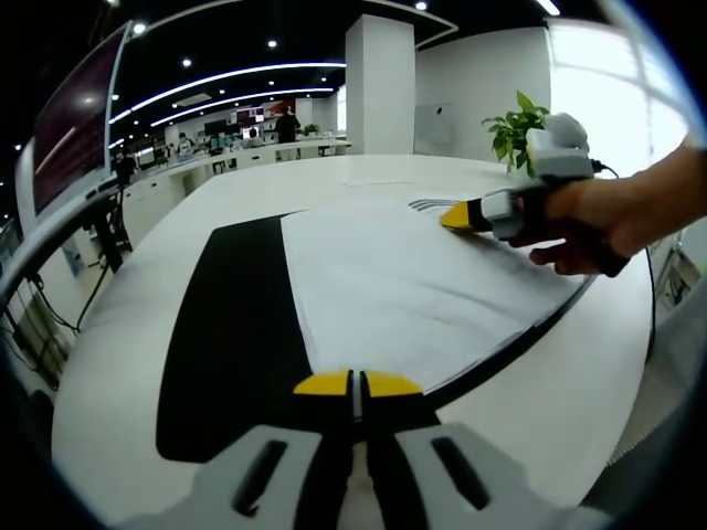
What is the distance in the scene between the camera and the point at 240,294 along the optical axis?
182 mm

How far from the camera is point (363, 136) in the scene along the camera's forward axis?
2476mm

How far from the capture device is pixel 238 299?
177 millimetres

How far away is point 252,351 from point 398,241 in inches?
7.06

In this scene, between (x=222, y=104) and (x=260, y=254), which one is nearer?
(x=260, y=254)

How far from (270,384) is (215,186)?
0.728 m

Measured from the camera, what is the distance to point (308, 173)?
0.625 m

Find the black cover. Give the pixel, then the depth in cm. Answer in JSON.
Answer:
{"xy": [233, 320], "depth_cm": 15.6}

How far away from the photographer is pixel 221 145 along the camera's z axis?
4.082 m

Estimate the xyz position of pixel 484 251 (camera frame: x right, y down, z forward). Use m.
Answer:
(0.136, -0.015, 0.221)

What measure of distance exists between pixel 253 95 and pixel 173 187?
15.619 ft

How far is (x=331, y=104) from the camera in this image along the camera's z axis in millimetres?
5579

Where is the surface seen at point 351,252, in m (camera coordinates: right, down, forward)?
(-0.004, -0.013, 0.231)

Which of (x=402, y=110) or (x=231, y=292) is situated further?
(x=402, y=110)

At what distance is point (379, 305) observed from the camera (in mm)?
166

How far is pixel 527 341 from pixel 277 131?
15.128 ft

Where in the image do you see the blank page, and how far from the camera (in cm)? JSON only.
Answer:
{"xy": [387, 287], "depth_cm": 18.3}

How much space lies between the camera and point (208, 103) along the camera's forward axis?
162.45 inches
